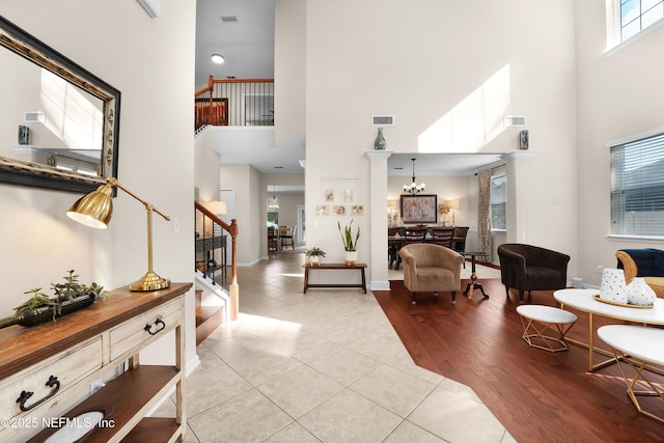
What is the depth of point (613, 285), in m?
2.174
